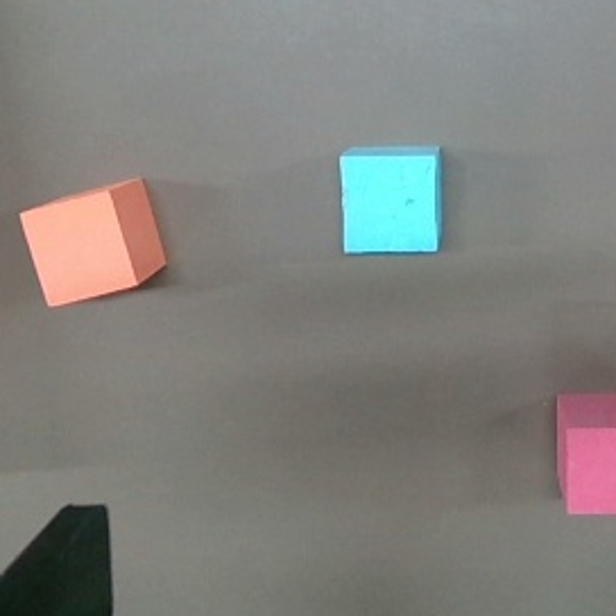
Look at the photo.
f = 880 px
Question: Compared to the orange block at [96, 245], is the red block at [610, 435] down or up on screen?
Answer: Down

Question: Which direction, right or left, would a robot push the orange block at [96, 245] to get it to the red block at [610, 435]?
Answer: Right

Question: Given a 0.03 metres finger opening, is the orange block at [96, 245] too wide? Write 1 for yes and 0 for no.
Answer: 1

